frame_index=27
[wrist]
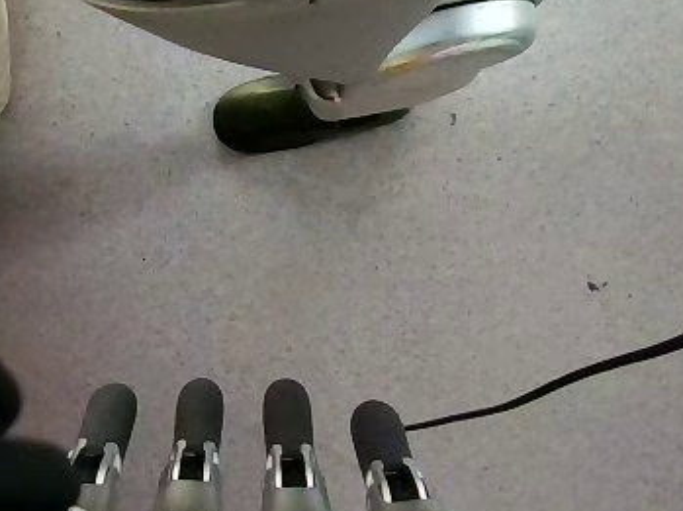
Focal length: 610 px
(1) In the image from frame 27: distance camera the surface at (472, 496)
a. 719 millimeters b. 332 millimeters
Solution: a
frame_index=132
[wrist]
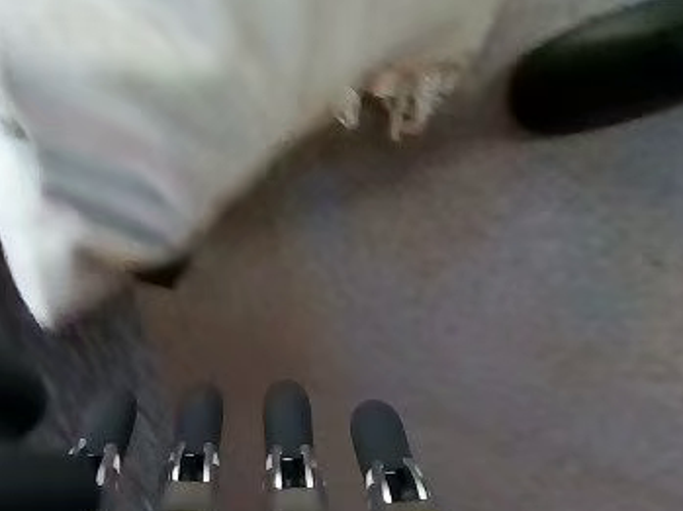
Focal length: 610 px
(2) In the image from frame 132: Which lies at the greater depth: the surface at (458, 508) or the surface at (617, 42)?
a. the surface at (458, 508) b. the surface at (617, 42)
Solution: a
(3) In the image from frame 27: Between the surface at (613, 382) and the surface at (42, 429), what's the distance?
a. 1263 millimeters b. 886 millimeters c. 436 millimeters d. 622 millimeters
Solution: d
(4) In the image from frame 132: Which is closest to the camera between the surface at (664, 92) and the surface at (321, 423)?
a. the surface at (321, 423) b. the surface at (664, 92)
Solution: b
